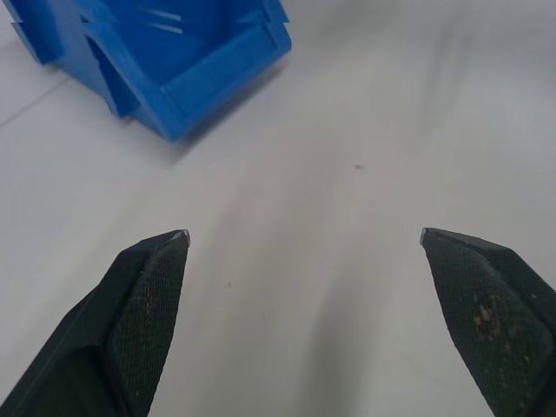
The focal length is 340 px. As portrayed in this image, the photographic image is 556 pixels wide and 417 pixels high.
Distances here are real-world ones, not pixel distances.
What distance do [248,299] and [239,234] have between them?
0.036 meters

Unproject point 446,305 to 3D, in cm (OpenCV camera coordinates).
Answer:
(4.4, 2.5, 8.9)

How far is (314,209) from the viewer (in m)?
0.194

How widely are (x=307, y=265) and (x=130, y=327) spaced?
12.3 cm

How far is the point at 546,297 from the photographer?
0.063 m

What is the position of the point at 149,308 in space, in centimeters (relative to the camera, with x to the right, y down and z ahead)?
(-2.7, 2.1, 7.2)

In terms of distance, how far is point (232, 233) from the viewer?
0.186 metres

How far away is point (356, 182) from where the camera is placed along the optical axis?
0.204 m

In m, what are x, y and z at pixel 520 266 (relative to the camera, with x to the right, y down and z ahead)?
(0.051, 0.012, 0.071)

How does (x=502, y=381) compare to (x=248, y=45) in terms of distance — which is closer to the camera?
(x=502, y=381)

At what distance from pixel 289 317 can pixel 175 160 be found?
0.379 feet

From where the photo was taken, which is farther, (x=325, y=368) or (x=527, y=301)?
(x=325, y=368)

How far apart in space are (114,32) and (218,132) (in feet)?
0.254

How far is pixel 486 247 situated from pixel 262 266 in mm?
116

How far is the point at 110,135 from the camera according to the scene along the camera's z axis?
21.9 centimetres

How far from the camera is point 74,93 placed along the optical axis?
0.239m

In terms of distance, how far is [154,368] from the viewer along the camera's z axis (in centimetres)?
7.3

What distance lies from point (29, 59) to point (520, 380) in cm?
33.6

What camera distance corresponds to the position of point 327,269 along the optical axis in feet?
0.581

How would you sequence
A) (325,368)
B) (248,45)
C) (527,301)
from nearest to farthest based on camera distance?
(527,301)
(325,368)
(248,45)

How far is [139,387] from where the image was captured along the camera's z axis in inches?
2.60

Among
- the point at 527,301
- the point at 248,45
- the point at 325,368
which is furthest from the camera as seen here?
the point at 248,45

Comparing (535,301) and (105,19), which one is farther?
(105,19)
